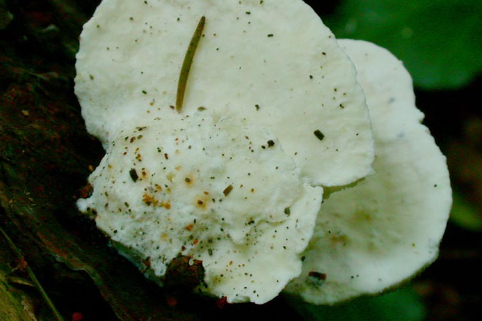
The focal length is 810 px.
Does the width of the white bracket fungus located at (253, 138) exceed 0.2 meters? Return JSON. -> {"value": false}
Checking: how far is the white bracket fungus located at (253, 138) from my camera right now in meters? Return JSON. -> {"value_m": 0.143}
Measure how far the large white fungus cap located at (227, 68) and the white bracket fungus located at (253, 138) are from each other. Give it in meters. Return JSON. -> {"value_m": 0.015}
